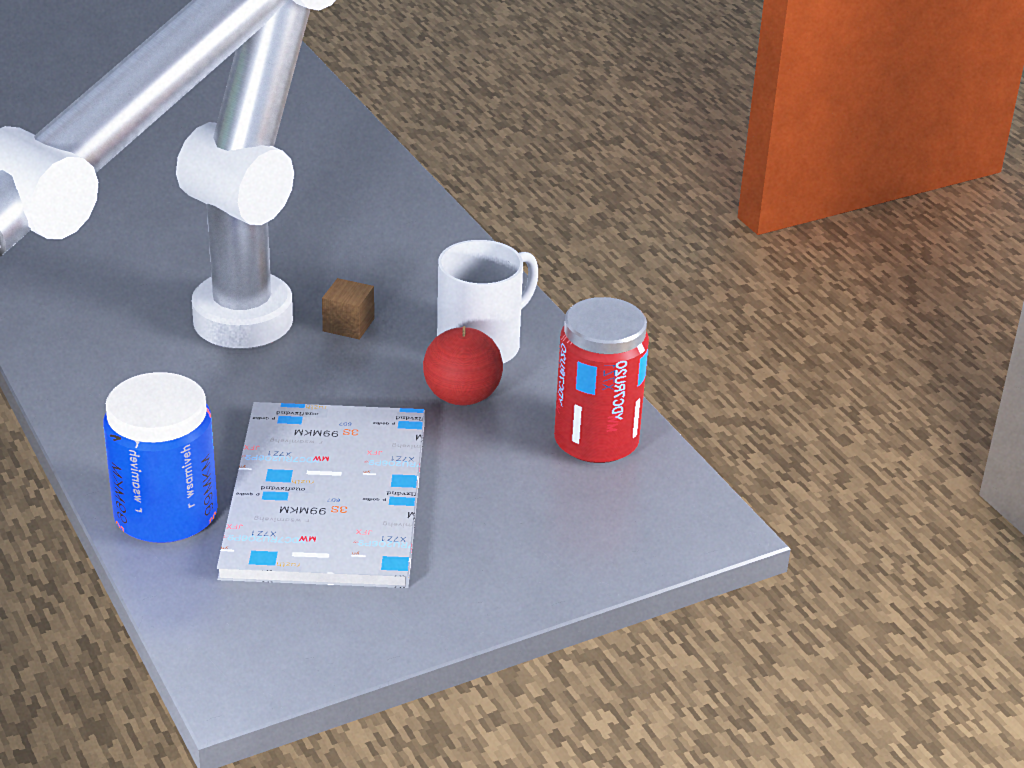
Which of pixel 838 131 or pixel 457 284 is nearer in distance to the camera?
pixel 457 284

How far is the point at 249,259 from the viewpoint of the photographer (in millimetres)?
1841

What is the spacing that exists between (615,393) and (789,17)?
1.89 meters

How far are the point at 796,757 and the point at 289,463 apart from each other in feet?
3.73

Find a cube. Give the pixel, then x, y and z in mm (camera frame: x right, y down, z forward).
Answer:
(348, 308), at (-161, -74, 1882)

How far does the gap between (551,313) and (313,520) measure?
41.3 cm

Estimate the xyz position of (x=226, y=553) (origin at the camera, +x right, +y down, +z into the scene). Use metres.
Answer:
(-0.241, 0.143, 1.611)

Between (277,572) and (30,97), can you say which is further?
(30,97)

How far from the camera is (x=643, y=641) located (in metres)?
2.76

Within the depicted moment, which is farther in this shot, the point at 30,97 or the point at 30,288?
the point at 30,97

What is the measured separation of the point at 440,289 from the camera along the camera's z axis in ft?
6.05

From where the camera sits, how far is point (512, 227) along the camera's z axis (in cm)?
367.9

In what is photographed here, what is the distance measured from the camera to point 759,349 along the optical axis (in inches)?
132.78

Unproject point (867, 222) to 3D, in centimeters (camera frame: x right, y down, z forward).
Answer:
(69.7, -31.7, 374.3)

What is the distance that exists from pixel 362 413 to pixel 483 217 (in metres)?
1.96

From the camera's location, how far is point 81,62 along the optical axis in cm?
236.7

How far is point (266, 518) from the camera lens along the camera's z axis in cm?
165.0

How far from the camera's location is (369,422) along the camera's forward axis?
1.77 meters
